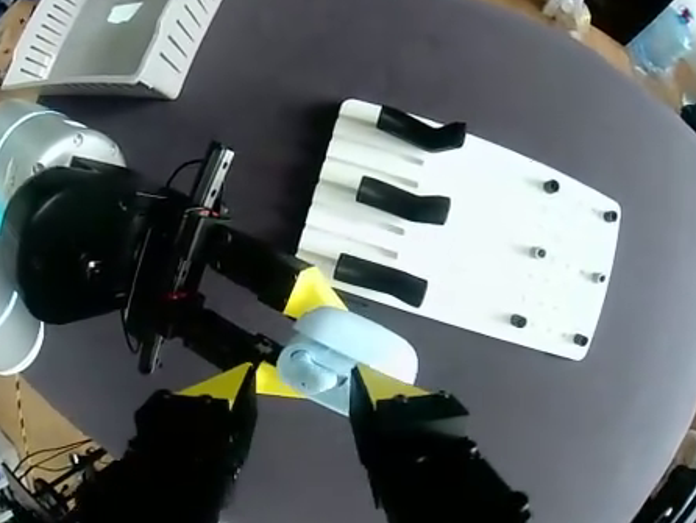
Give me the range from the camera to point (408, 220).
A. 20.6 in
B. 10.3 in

B

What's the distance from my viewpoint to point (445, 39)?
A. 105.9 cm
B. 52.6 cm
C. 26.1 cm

C

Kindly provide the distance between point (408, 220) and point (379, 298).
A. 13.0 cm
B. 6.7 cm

B

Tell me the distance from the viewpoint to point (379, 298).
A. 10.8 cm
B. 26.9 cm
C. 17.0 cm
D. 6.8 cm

B

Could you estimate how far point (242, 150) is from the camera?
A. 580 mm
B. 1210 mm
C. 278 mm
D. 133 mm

C

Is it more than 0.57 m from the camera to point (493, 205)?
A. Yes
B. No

B

